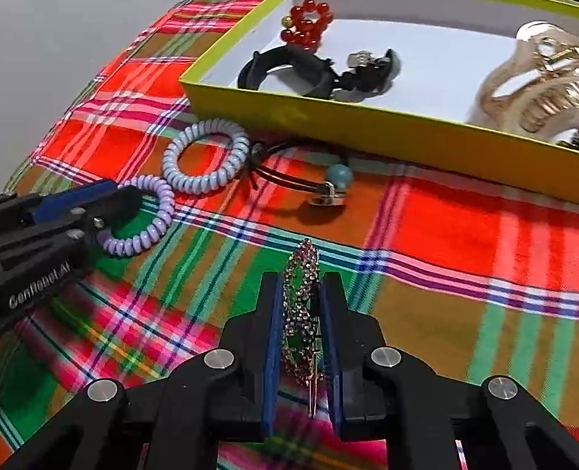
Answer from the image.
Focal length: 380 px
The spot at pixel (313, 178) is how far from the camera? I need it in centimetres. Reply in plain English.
Relative to the camera, the spot at pixel (313, 178) sits at a depth of 18.4 centimetres.
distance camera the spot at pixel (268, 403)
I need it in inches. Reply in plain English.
The depth of the spot at pixel (268, 403) is 2.8 inches.
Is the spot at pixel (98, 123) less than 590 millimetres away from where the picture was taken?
Yes.
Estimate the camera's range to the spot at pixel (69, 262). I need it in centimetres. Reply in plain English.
From the lens, the spot at pixel (69, 262) is about 12.5 centimetres away.
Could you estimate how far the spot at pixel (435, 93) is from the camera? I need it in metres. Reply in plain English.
Relative to the camera, the spot at pixel (435, 93) sits at a depth of 0.195 metres.
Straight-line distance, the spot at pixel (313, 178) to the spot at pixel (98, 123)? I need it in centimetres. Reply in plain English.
Going straight from the spot at pixel (313, 178) to the spot at pixel (98, 123) covers 19.6 centimetres.
